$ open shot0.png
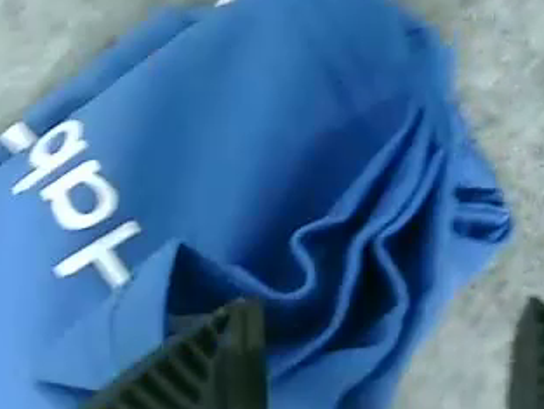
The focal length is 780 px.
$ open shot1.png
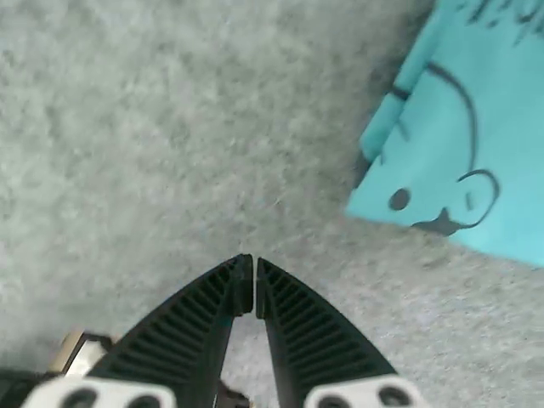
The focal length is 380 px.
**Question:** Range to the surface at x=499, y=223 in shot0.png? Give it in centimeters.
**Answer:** Maybe 19.4 cm.

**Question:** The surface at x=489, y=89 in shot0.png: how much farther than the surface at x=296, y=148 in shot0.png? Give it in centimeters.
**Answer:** Estimated 2.9 cm.

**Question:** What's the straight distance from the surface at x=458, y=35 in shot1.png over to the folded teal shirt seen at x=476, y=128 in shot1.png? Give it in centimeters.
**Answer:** They're about 3.8 cm apart.

